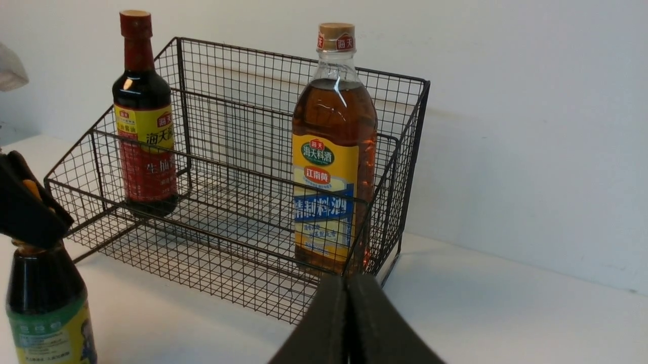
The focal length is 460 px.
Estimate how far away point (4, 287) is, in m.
0.530
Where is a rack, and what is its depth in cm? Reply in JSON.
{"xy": [226, 123], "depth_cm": 71.7}
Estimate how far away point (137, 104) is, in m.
0.533
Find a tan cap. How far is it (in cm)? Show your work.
Pixel: (336, 37)
Opposite edges: (318, 37), (354, 37)
Apparent size = 354 - 318 = 36 px
Real size ≈ 3.3 cm
Distance from the camera = focal length * real size / apparent size = 460 * 3.3 / 36 = 42.2 cm
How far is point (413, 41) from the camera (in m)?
0.567
